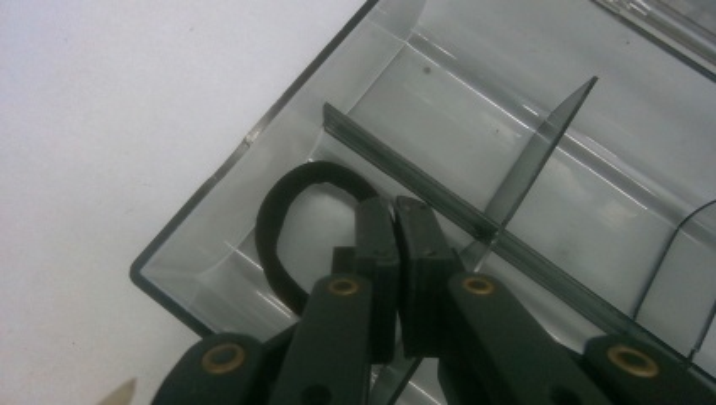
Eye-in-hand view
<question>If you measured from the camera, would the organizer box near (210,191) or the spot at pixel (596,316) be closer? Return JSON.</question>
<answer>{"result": "organizer box near (210,191)"}</answer>
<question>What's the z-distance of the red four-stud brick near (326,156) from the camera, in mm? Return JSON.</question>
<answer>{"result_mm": null}</answer>
